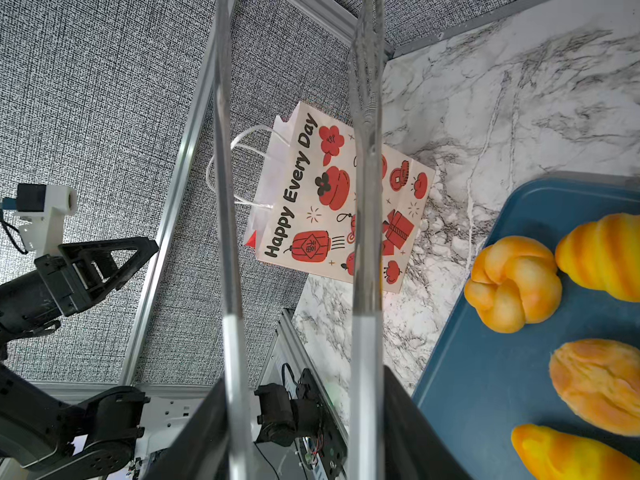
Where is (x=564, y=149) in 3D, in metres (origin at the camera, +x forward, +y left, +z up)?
(0.323, -0.280, 0.098)

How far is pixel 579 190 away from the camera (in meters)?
0.30

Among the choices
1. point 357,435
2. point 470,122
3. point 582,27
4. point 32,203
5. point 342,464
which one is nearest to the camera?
point 357,435

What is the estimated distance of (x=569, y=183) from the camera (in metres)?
0.30

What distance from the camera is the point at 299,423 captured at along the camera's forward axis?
0.55 metres

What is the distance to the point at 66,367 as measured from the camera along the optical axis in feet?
2.12

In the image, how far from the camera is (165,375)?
758 mm

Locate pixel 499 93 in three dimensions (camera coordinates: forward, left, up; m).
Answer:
(0.404, -0.261, 0.200)

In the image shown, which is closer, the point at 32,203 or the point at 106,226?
the point at 32,203

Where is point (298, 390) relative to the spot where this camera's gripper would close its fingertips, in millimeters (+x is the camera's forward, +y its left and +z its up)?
(563, 50, -292)

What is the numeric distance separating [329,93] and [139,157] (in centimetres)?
48.8

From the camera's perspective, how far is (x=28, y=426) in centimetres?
32.5

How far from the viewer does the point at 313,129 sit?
36.0 cm

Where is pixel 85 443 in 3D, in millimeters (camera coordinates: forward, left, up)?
(376, 342, -276)

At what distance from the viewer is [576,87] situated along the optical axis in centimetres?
32.6

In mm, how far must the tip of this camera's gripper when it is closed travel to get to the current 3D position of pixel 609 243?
283

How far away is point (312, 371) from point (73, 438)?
16.88 inches

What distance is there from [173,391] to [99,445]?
447mm

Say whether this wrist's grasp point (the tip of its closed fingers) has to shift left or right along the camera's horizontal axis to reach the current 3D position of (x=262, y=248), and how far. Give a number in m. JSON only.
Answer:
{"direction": "left", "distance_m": 0.074}

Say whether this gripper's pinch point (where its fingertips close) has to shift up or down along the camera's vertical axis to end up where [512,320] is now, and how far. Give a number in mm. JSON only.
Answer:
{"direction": "down", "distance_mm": 31}

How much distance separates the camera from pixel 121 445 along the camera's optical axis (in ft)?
1.26

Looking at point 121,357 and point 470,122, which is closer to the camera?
point 470,122

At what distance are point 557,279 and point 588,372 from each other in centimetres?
8.2

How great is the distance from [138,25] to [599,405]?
2.743 feet

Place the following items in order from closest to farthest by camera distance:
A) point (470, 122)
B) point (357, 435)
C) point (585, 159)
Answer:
point (357, 435) → point (585, 159) → point (470, 122)

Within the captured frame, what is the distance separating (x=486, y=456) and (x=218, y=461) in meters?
0.37

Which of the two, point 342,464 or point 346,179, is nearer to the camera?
point 346,179
